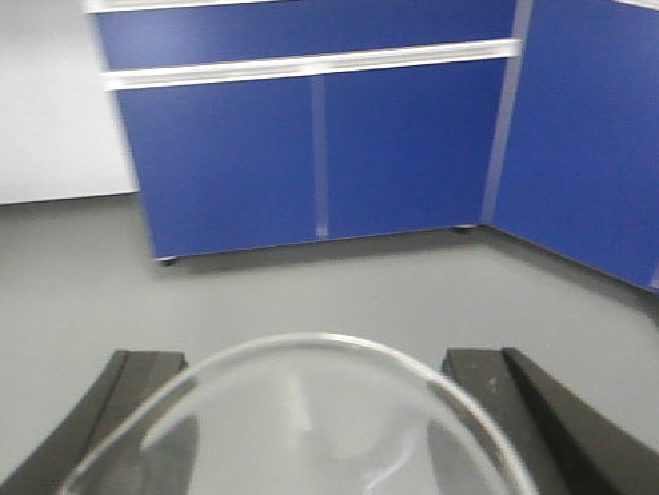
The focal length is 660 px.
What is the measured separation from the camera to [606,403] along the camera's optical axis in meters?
1.287

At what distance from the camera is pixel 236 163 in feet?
4.496

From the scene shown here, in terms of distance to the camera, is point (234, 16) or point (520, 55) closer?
point (234, 16)

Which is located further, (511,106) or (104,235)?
(104,235)

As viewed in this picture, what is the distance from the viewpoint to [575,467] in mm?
86

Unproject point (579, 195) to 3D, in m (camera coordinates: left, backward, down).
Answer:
(-0.518, -1.377, -0.109)

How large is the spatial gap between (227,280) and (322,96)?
0.514 m

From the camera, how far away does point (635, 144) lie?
48.70 inches

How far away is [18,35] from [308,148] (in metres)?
0.719

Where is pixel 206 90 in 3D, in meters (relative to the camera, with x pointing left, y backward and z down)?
(0.237, -1.250, -0.303)

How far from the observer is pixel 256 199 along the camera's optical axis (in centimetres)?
144.0

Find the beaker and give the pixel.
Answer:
(291,459)

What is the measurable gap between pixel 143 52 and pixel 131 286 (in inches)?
23.30

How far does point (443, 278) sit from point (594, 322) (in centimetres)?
33.4

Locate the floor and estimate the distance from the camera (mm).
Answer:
[24,286], 1553 mm

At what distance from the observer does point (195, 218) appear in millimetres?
1449

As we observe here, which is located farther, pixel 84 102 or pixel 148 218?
pixel 84 102

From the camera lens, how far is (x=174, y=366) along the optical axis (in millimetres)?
108

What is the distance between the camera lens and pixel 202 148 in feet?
4.377
